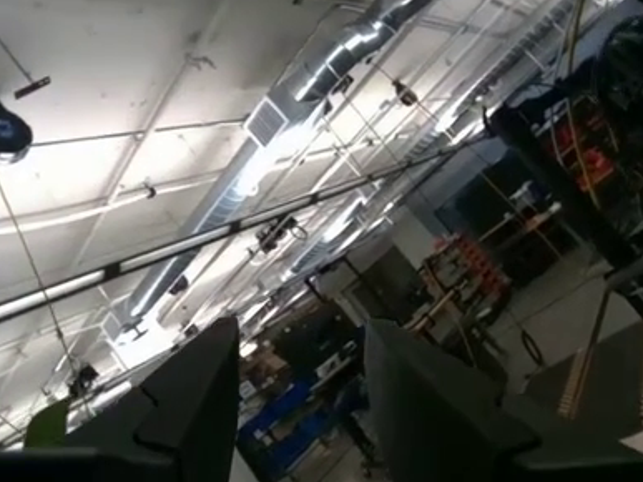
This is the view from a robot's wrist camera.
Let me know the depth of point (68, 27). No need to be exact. Roughly 245 centimetres from the viewpoint.
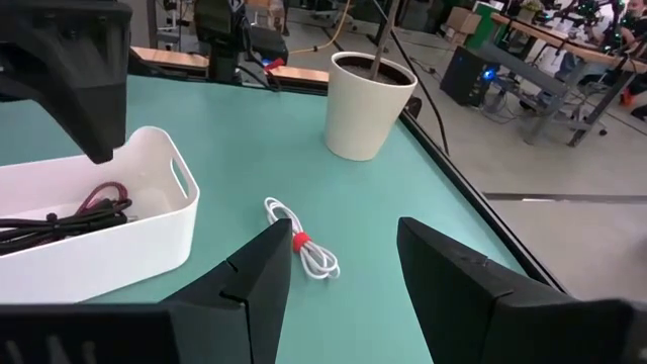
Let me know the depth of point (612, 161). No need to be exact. Roughly 296 centimetres from the viewpoint.
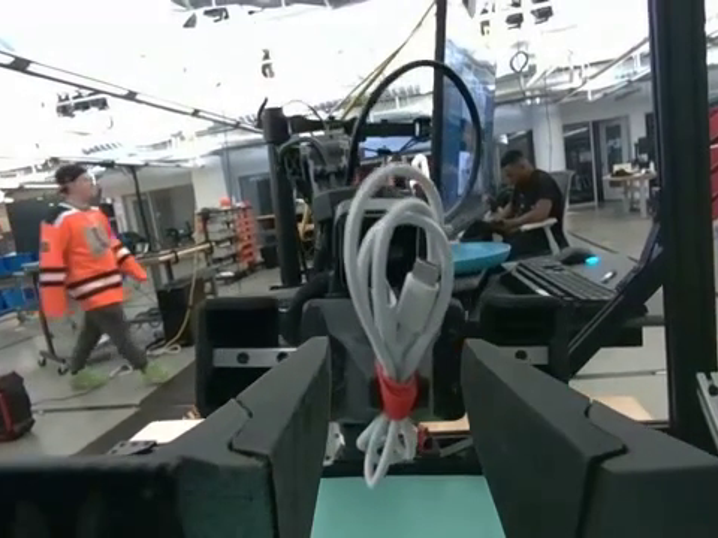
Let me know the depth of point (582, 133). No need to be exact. Roughly 473 centimetres from the viewpoint.
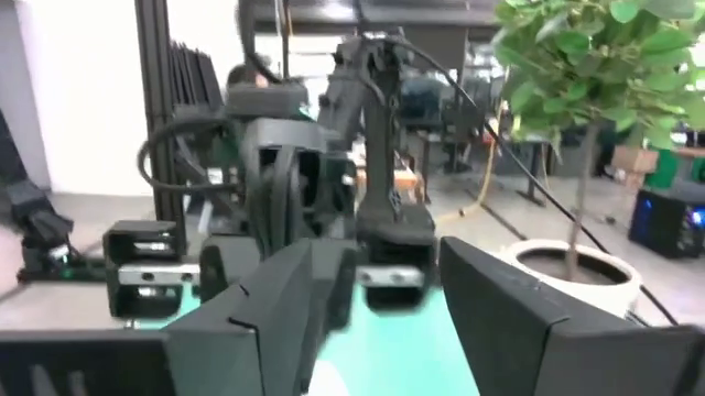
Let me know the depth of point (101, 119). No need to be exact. Roughly 371 centimetres from the viewpoint.
